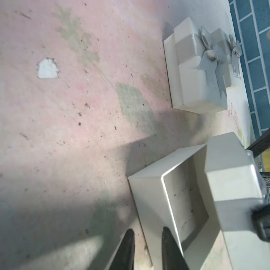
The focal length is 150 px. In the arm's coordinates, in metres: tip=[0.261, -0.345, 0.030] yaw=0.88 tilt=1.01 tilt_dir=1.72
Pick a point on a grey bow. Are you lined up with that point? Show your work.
Grey bow: pixel (211, 54)
Where the gripper would land if it went straight down: (133, 225)
Gap right in the image ≈ 0.062 m
Gap up in the image ≈ 0.140 m
Image right, in the arm's axes = (cos(yaw), sin(yaw)) = (cos(0.88), sin(0.88)) = (0.637, 0.771)
Image up, in the arm's axes = (-sin(yaw), cos(yaw)) = (-0.771, 0.637)
Move = gap right * image right + gap up * image up = 0.062 * (0.637, 0.771) + 0.140 * (-0.771, 0.637) = (-0.068, 0.137) m
Goal = tip + move = (0.261, -0.345) + (-0.068, 0.137) = (0.193, -0.208) m
Length of the move = sqrt((-0.068)^2 + 0.137^2) = 0.153 m
Lined up (within 0.02 m)? 0.153 >= 0.02, so no
